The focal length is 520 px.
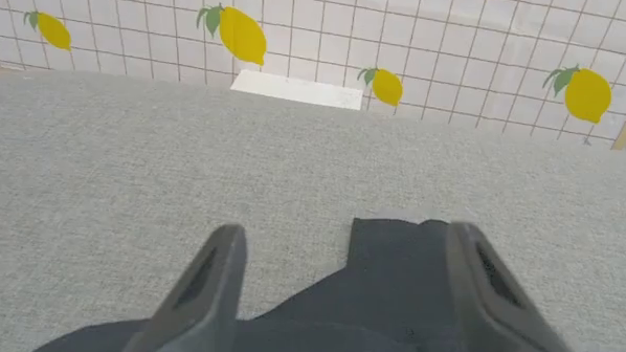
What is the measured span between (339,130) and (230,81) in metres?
0.61

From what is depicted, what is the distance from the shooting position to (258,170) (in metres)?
0.30

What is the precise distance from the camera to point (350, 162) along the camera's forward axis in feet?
1.05

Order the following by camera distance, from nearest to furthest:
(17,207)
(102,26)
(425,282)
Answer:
(425,282)
(17,207)
(102,26)

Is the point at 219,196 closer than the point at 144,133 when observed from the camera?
Yes

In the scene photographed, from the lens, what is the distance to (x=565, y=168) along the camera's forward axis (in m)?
0.34

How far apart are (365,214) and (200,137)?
12.2cm

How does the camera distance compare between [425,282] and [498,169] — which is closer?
[425,282]

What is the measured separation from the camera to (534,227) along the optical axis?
281mm

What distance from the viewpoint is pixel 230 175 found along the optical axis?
0.969ft

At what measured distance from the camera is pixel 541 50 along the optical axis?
2.698ft

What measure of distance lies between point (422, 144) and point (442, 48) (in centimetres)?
54.4

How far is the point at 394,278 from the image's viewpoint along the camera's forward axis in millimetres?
231

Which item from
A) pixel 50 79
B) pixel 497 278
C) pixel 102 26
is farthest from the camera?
pixel 102 26

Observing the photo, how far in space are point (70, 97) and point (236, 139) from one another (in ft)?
0.43

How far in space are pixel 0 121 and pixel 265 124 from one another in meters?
0.17

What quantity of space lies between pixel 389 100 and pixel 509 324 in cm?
83.7

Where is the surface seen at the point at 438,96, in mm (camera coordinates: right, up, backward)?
(216, 138, -892)

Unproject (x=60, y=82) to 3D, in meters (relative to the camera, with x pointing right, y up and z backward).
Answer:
(-0.191, 0.071, -0.392)

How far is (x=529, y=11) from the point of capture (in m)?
0.79

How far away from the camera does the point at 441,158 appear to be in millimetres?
338

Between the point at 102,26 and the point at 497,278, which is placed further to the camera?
the point at 102,26

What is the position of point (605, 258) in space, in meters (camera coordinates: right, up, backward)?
(0.155, -0.043, -0.265)
